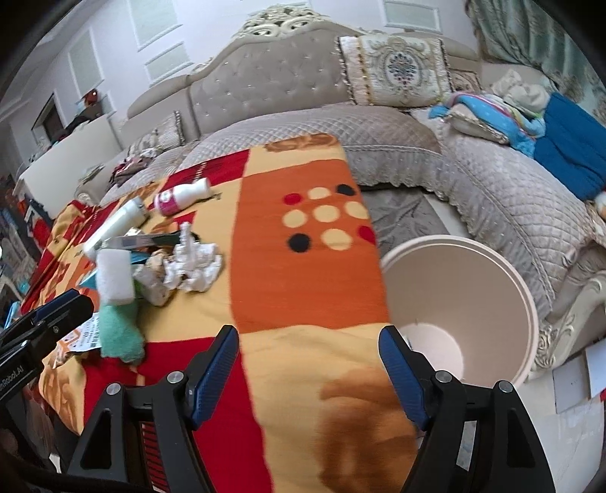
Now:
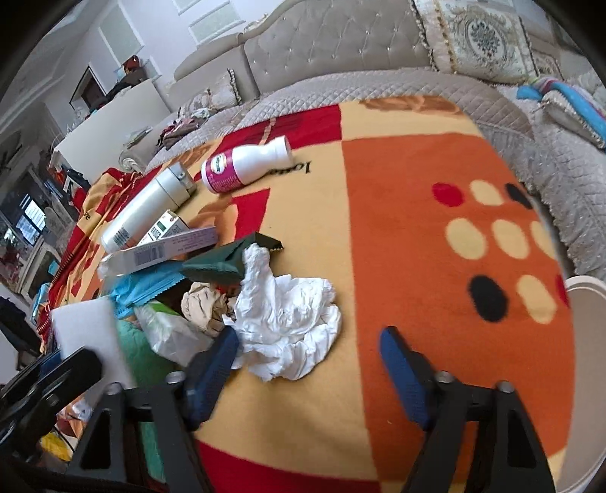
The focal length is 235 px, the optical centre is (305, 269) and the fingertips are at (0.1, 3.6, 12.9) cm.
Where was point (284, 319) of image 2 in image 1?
[193, 258]
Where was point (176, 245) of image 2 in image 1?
[142, 240]
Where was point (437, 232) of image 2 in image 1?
[278, 218]
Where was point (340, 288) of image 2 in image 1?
[224, 250]
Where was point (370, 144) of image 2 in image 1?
[258, 177]
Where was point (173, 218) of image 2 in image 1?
[137, 230]
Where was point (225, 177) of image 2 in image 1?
[169, 205]
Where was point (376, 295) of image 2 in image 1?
[240, 250]
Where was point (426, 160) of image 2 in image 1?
[288, 182]
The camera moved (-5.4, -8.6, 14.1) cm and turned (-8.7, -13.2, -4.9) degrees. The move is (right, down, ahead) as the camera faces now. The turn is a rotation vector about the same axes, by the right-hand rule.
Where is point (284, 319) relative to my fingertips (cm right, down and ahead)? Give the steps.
Same point in image 1: (193, 258)
Lens distortion: small
With the camera's turn undone = (193, 258) rotated by (8.7, 13.2, 4.9) degrees = (255, 217)
Shift in y = 217 - 319 = -102 px
Pixels from centre = 217 - 269 = -52 px
Depth = (focal length * move down - pixels from centre * move ahead) / shift = (235 * (-8.6) - (-52) * 14.1) / (-102) = (-2021 - (-733.2)) / (-102) = -1287.8 / (-102) = 12.6 cm
Right of the camera = (x - centre x) * depth / focal length = (284 - 305) * 12.6 / 235 = -1.1 cm
Down from the camera = (y - centre y) * depth / focal length = (319 - 269) * 12.6 / 235 = 2.7 cm
From the fingertips = (right, down, depth) - fingertips = (-1.1, 2.7, 12.6) - (0.1, 3.6, 12.9) = (-1.2, -0.9, -0.3) cm
If I closed now, would that point be between the fingertips? yes
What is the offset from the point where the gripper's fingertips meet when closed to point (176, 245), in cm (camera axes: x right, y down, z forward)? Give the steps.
Same point in image 1: (142, 240)
Lens distortion: too large to triangulate
Depth by eye ≈ 17.7 cm
Right of the camera ≈ -10.9 cm
Down from the camera ≈ -2.1 cm
From the fingertips = (right, down, depth) - fingertips = (-10.9, -2.1, 17.7) - (0.1, 3.6, 12.9) = (-11.0, -5.7, 4.8) cm
If I closed now, would that point be between the fingertips? no
